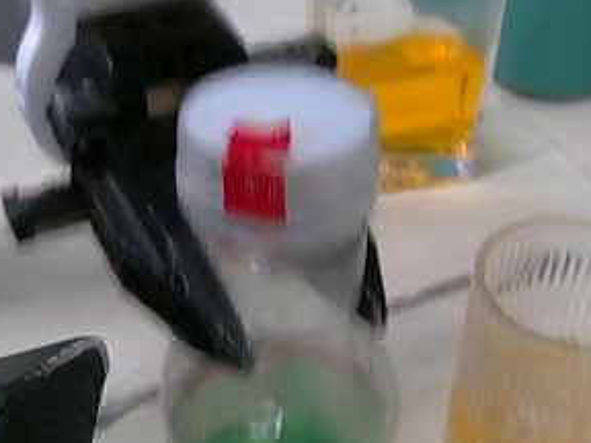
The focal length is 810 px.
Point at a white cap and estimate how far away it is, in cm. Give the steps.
Pixel: (314, 122)
Endpoints: (177, 155), (378, 155)
Apparent size = 378 - 177 = 201 px
Actual size ~ 3.6 cm
Distance = focal length * actual size / apparent size = 810 * 3.6 / 201 = 14.5 cm
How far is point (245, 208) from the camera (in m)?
0.141
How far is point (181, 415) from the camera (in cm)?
18.6
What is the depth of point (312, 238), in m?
0.146
